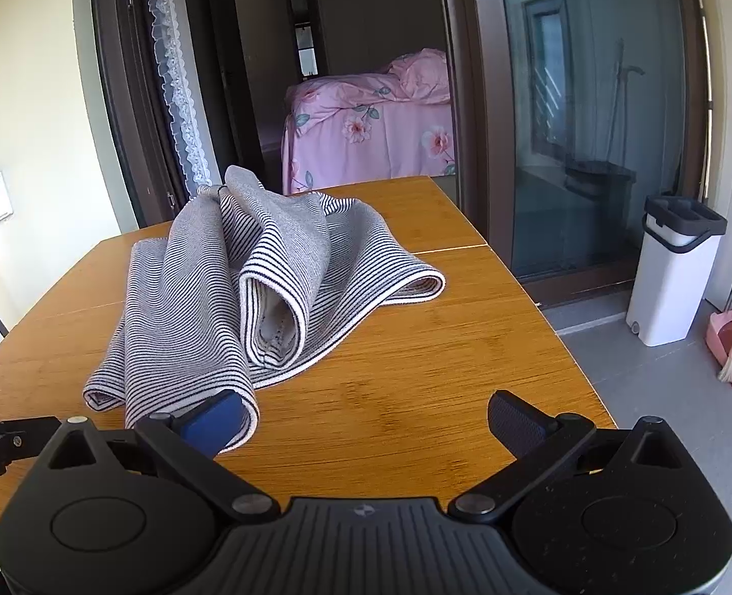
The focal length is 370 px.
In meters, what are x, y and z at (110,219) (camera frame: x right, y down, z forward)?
(-0.516, -0.159, 0.626)

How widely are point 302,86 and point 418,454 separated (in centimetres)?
131.2

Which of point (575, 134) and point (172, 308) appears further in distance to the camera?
point (575, 134)

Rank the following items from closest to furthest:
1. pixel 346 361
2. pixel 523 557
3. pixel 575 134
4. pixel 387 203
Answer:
pixel 523 557
pixel 346 361
pixel 387 203
pixel 575 134

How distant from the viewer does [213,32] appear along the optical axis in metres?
2.294

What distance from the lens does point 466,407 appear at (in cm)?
18.3

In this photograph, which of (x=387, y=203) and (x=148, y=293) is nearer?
(x=148, y=293)

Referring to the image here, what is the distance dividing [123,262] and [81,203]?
13.04 inches

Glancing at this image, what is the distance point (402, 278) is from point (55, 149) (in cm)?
76.4

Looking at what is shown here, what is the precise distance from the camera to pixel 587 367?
0.833 metres

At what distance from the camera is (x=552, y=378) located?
0.188 meters

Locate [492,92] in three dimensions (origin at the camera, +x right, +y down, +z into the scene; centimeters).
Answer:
(26.6, -42.9, 67.5)

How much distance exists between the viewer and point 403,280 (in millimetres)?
227

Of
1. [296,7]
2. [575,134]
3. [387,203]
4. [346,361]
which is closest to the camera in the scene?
[346,361]

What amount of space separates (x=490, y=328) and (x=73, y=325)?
0.397 metres

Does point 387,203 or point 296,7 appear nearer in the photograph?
point 387,203

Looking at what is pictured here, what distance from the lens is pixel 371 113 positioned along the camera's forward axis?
118.5cm

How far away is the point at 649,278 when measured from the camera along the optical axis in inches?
31.09

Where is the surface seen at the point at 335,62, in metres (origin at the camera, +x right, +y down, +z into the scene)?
(-0.238, -1.886, 2.608)

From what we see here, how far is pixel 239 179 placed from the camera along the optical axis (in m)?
0.363

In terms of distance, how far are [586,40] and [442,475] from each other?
1487 mm

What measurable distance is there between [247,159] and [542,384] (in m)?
3.284

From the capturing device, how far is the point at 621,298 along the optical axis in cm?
99.9
